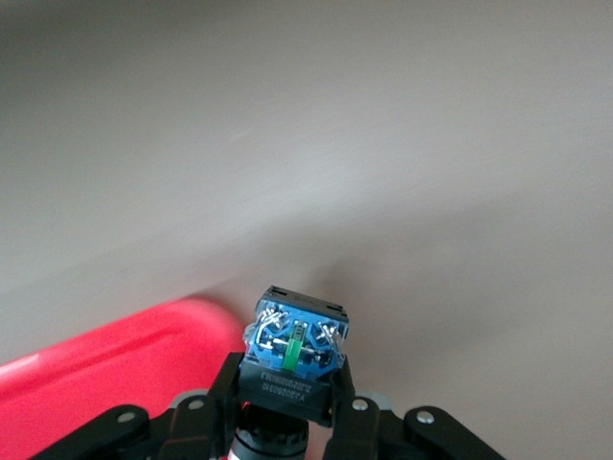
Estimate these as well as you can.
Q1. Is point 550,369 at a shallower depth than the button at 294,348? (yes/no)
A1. no

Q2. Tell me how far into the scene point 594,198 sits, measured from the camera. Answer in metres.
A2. 0.231 m

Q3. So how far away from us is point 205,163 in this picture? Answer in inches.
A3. 9.4 in

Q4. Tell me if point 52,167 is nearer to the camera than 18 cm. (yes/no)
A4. no

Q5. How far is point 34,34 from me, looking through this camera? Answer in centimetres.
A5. 23.9 cm

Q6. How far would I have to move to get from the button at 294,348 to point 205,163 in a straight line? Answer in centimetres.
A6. 14.9 cm

